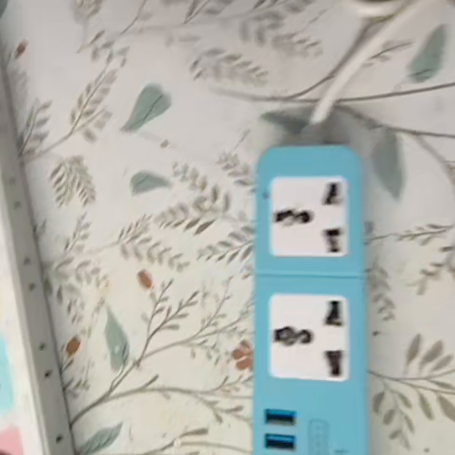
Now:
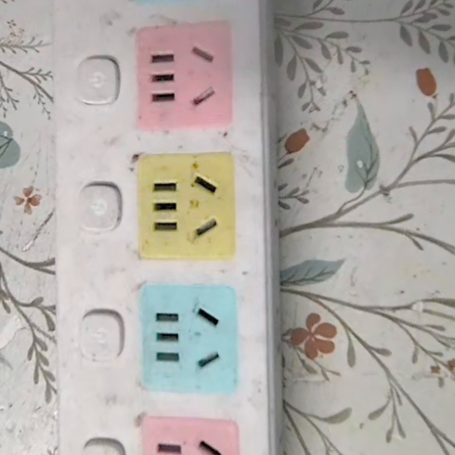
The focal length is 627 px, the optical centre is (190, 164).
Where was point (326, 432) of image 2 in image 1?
out of view
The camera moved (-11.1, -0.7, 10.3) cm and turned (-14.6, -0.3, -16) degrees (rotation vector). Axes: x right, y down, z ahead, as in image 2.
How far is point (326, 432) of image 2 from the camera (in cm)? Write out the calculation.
Match in image 1: out of view, so can't triangulate
Estimated depth ~ 23.2 cm
